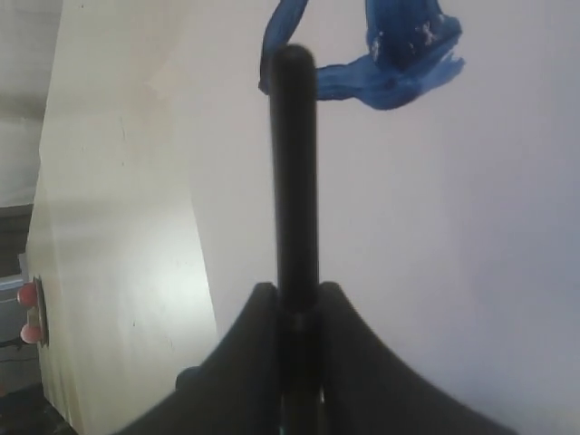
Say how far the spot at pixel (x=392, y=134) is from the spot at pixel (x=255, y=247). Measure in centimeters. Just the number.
11.2

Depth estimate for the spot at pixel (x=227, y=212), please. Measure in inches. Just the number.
10.2

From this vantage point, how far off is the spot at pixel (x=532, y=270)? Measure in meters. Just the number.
0.113

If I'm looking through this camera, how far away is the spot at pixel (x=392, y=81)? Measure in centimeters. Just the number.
14.3

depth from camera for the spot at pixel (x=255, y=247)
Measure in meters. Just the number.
0.234

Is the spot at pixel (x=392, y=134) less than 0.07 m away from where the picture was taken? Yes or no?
No.

